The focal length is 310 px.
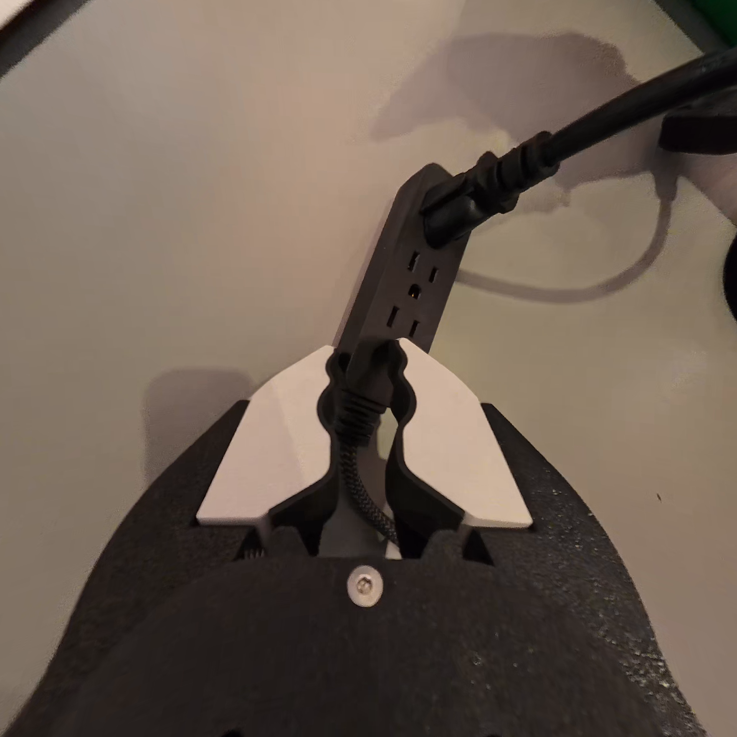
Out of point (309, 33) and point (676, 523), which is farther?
point (676, 523)

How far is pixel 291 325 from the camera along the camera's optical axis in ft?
0.535

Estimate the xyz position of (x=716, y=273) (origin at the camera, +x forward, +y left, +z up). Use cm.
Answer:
(21.5, -24.1, 6.6)

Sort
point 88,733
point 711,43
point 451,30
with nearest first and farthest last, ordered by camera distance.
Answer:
point 88,733, point 451,30, point 711,43

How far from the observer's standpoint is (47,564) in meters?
0.138

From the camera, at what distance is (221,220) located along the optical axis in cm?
16.0

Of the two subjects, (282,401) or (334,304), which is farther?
(334,304)

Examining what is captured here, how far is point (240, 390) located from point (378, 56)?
8.13 inches

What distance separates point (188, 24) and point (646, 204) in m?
0.294

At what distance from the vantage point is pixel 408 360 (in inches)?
4.49

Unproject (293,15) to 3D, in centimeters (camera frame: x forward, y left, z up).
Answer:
(17.2, 4.2, 19.7)

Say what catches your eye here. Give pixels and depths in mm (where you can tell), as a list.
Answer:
- table (179, 199): 157 mm
- braided-cord plug (369, 379)

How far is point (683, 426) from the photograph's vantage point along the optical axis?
0.204 m

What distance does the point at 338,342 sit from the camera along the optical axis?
0.167 meters

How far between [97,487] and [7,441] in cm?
4.2

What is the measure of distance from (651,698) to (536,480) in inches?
1.38

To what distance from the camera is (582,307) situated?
0.640 ft

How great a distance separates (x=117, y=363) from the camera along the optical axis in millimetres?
147
